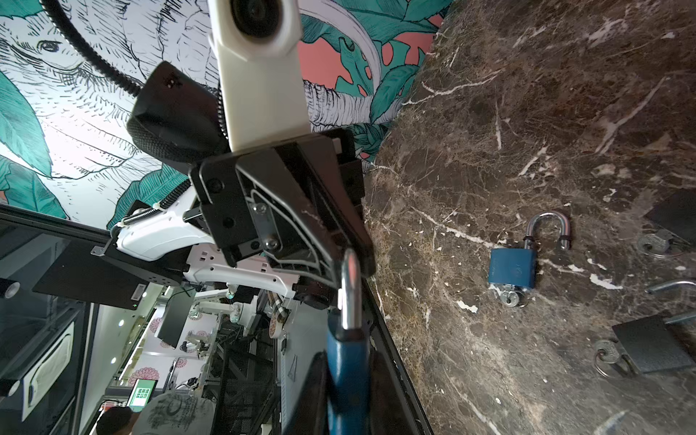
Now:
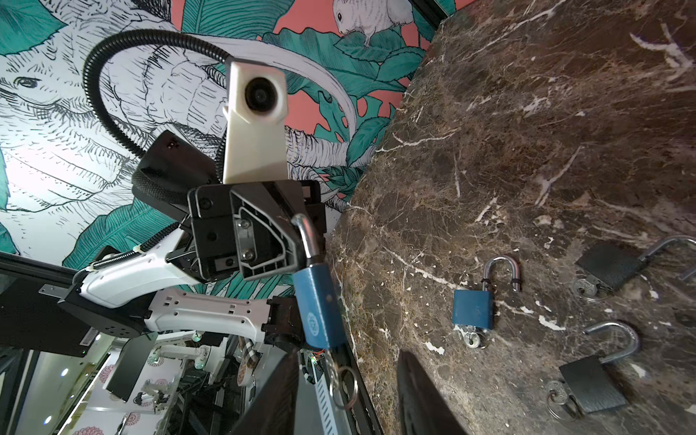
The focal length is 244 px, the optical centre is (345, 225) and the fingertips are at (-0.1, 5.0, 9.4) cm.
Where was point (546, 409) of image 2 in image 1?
[591, 367]
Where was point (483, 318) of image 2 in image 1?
[524, 276]
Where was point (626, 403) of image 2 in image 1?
[692, 364]
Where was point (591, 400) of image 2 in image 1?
[649, 360]
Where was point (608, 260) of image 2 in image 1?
[688, 212]
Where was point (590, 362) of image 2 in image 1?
[652, 322]
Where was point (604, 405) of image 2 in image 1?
[664, 366]
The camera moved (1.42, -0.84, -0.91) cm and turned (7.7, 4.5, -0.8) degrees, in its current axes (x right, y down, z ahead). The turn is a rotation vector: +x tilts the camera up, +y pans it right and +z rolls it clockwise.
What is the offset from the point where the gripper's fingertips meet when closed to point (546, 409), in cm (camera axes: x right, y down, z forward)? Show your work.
Match in image 1: (591, 367)
Lens distortion: small
Without the rotation = (591, 367) rotated by (-7.7, -4.5, 0.8) degrees = (572, 405)
Disparity in x = 572 - 546 = 26 px
Pixels from centre = 572 - 345 = 227 px
Depth = (focal length * move right - pixels from centre * move ahead) / disparity = (244 * 1.42 - 227 * (-0.91)) / 26 = (346.48 - (-206.57)) / 26 = 553.05 / 26 = 21.3 cm
Right of the camera ~ 17.7 cm
Down from the camera ~ 15.1 cm
Offset = (right, down, depth) - fingertips = (17.7, 15.1, 21.3) - (-0.1, 5.0, 9.4) = (17.8, 10.1, 11.9) cm
Would the fingertips close on that exact spot? no
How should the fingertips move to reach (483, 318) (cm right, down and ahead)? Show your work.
Match in image 1: (524, 276)
Lens distortion: small
Without the rotation = (524, 276) rotated by (-7.7, -4.5, 0.8) degrees = (501, 310)
Disparity in x = 501 - 483 = 18 px
Pixels from centre = 501 - 345 = 156 px
Depth = (focal length * move right - pixels from centre * move ahead) / disparity = (244 * 1.42 - 156 * (-0.91)) / 18 = (346.48 - (-141.96)) / 18 = 488.44 / 18 = 27.1 cm
Right of the camera ~ 15.4 cm
Down from the camera ~ 9.6 cm
Offset = (right, down, depth) - fingertips = (15.4, 9.6, 27.1) - (-0.1, 5.0, 9.4) = (15.5, 4.6, 17.7) cm
Would the fingertips close on that exact spot? no
